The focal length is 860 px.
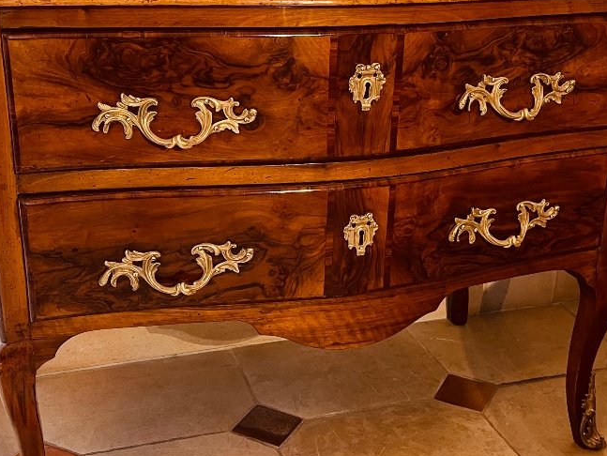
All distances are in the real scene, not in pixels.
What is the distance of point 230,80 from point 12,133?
28 centimetres

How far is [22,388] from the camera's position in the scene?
1249 mm

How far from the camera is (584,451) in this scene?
1620 millimetres

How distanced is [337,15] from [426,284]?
1.49 ft

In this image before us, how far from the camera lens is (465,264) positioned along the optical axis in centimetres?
133

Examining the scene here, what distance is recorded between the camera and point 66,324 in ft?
3.95

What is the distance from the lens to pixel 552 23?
123 cm

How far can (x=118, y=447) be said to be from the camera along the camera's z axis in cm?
161

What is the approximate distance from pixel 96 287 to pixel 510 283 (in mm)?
1232

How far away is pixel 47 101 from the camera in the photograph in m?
1.07

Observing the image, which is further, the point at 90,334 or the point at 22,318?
the point at 90,334

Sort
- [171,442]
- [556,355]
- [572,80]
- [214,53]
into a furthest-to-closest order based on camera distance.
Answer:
1. [556,355]
2. [171,442]
3. [572,80]
4. [214,53]

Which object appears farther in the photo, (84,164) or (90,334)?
(90,334)

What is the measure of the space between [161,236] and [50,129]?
21cm

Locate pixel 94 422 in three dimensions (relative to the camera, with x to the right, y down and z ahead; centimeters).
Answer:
(-41, 38, 167)

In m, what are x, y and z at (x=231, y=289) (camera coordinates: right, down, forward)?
(-0.10, 0.09, 1.22)

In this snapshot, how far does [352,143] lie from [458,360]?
892 mm

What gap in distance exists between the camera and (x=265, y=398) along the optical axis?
1766 mm

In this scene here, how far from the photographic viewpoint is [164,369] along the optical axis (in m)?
1.85

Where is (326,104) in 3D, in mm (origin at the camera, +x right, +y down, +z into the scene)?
(31, -165, 1141)

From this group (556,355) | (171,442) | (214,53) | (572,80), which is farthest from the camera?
(556,355)

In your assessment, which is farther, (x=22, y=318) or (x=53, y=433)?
(x=53, y=433)

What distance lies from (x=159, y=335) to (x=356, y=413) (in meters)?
0.47
